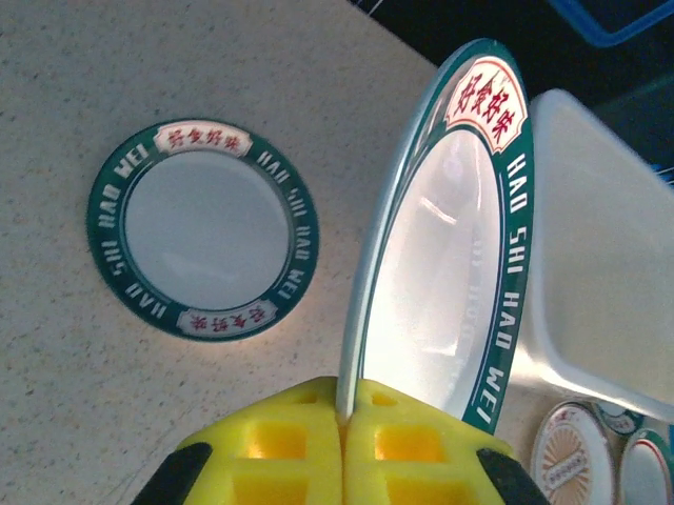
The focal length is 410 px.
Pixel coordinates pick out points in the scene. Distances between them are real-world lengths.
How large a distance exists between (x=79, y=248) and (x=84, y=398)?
0.330 feet

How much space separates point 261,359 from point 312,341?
0.161 ft

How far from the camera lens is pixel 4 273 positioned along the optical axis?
0.258 m

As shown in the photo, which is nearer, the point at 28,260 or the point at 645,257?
the point at 28,260

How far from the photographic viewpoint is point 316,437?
0.066m

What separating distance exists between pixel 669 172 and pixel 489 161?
66.0 cm

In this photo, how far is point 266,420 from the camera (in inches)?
2.78

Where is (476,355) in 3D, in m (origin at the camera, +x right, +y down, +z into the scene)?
(0.070, 0.052, 0.206)

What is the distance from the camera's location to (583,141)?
0.358m

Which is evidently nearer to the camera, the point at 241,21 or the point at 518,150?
the point at 518,150

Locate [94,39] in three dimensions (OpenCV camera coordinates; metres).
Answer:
(-0.189, -0.165, 0.315)

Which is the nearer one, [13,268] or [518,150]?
[518,150]

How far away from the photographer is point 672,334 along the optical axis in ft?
1.534

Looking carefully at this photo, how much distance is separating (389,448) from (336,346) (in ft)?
1.014

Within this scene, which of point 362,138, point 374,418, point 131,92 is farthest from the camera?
point 362,138

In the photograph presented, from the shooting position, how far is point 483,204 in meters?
0.189

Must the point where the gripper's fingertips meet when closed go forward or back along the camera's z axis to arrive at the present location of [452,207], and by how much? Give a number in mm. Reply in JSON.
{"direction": "forward", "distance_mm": 82}

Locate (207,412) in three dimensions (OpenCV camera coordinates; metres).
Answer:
(-0.097, 0.121, 0.306)

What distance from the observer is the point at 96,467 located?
0.263 meters

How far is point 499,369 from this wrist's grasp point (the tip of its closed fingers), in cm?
14.2

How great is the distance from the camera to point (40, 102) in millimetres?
288

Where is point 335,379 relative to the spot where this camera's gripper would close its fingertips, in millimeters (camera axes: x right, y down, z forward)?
(-2, -6, -4)

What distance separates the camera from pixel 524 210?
20.1cm

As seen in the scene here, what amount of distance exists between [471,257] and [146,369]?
23.5cm

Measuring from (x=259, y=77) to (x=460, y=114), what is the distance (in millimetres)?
295

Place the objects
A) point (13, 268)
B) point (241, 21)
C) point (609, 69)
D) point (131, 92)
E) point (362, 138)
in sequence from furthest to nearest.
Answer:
point (609, 69)
point (362, 138)
point (241, 21)
point (131, 92)
point (13, 268)

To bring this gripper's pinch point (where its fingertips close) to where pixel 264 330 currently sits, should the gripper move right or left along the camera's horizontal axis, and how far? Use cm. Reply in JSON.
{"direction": "left", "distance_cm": 5.8}
